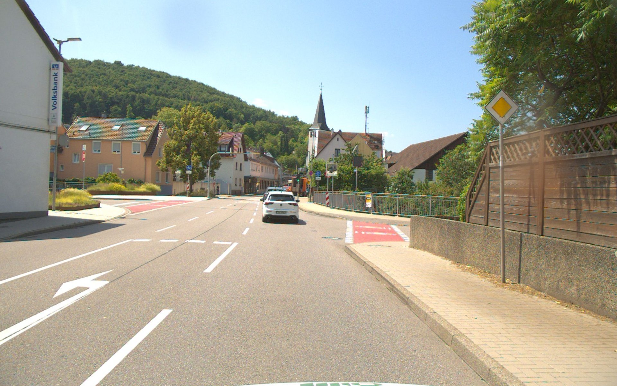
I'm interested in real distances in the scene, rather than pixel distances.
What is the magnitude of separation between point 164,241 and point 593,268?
1109cm

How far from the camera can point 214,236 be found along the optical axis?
54.7 feet

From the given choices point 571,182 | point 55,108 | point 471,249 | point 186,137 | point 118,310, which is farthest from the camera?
point 186,137

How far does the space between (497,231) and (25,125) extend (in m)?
18.3

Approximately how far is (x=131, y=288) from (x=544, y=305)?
5.71 m

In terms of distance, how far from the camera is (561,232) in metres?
7.40

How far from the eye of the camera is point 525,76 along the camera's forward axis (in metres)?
10.1

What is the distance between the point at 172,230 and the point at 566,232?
555 inches

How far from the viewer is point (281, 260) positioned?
11512mm

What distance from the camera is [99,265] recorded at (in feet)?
32.2

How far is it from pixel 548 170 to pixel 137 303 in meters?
6.17

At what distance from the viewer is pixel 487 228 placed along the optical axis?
31.9ft

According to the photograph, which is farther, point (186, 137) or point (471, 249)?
point (186, 137)

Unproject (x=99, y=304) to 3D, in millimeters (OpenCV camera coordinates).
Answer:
(-2775, 1418, 6723)

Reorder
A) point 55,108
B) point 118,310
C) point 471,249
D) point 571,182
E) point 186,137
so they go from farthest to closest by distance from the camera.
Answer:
point 186,137 > point 55,108 > point 471,249 > point 571,182 > point 118,310

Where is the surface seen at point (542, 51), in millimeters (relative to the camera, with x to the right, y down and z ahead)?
(3159, -1821, 7157)

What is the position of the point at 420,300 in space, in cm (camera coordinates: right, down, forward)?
(146, 143, 706)

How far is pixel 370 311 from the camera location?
6.85 metres

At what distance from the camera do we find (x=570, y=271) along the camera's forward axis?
6.98 meters

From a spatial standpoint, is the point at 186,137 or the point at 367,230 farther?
the point at 186,137

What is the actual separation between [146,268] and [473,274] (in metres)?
5.94

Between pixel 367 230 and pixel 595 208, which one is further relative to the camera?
pixel 367 230

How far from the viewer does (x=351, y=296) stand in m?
7.83
